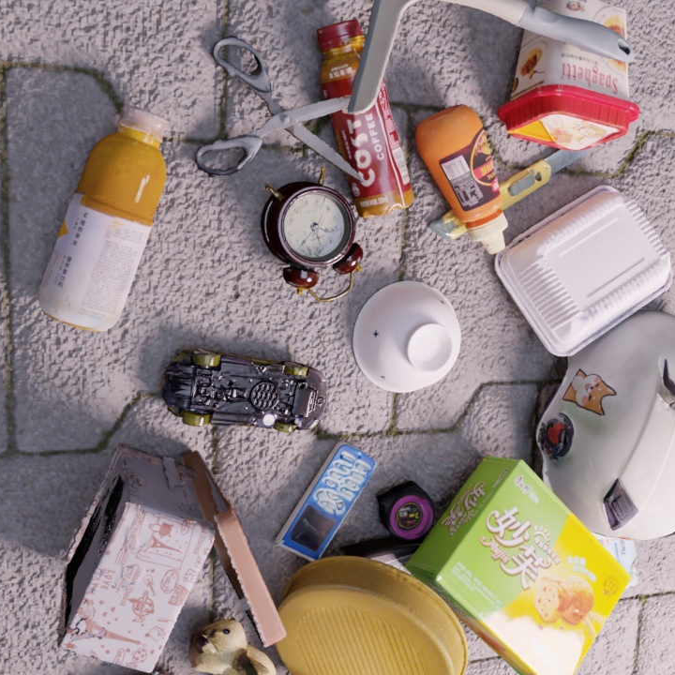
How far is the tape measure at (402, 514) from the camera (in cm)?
91.3
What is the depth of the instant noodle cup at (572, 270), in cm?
90.6
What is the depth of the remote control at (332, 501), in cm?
88.1
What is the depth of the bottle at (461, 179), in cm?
85.1
